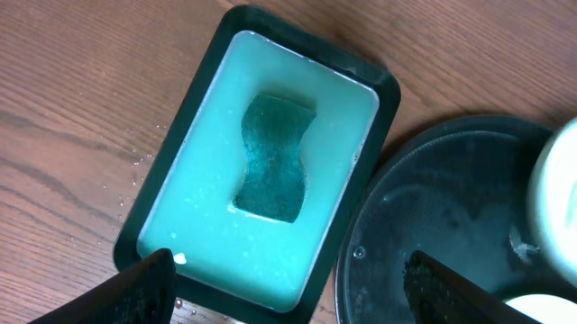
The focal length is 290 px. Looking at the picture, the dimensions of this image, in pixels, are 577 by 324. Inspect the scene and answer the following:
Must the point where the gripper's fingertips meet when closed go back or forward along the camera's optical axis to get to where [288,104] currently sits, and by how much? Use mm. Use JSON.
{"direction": "forward", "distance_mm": 189}

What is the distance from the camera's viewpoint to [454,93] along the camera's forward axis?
339 millimetres

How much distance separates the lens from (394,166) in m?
0.314

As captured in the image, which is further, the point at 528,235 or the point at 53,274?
the point at 528,235

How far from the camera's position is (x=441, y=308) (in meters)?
0.075

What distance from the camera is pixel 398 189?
31.8cm

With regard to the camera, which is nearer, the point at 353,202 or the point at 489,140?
the point at 353,202

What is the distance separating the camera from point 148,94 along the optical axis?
29.4 cm

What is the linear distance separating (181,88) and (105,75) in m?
0.074

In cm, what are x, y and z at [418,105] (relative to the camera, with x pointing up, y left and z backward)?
(6.5, -14.6, -33.3)

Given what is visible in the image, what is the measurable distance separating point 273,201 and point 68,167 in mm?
203

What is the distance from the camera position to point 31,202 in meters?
0.277

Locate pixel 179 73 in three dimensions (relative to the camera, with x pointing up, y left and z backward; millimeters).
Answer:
(91, 114, -299)

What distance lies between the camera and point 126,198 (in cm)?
28.9

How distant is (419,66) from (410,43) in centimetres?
2.8

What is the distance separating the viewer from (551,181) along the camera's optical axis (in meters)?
0.327

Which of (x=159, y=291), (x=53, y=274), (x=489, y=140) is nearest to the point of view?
(x=159, y=291)

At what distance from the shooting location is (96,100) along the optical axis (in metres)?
0.288

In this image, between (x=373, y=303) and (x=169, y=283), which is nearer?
(x=169, y=283)

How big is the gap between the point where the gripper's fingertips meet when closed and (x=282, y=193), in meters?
0.184

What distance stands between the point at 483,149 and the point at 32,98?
47.8cm

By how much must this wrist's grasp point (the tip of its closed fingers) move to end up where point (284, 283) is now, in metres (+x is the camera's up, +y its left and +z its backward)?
(-0.092, 0.005, -0.207)

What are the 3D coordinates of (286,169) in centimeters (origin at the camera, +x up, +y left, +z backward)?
(-0.7, 0.4, -28.2)

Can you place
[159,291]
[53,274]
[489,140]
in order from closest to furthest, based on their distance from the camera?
[159,291]
[53,274]
[489,140]

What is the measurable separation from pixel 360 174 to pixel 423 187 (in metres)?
0.077

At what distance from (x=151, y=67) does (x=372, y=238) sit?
290 millimetres

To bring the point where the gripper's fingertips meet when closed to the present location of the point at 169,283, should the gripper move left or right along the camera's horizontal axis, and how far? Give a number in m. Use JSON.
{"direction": "left", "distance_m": 0.037}
